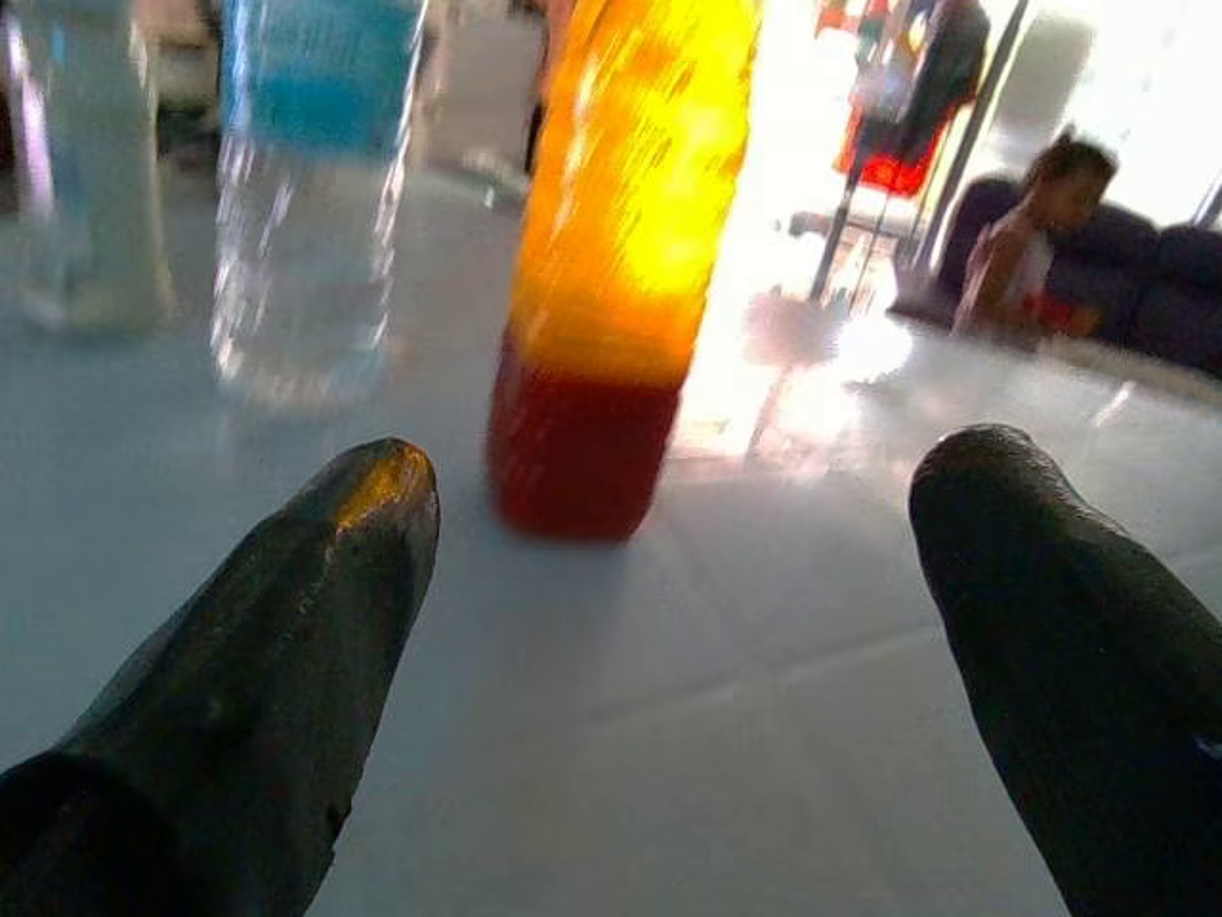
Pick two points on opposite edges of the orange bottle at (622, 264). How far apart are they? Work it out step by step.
Physical size ≈ 5.6 cm
Endpoints: (519, 246), (711, 280)
Apparent size = √((711 - 519)² + (280 - 246)²) = 195 px
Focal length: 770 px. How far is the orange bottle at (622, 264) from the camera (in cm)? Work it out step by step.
Depth = focal length × physical size / apparent size = 770 × 5.6 / 195 = 22.1 cm
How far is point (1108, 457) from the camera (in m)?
0.478
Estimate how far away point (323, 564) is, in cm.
7.1
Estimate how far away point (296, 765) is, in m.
0.064
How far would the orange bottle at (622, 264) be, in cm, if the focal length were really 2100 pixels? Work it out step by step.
Depth = focal length × physical size / apparent size = 2100 × 5.6 / 195 = 60.3 cm
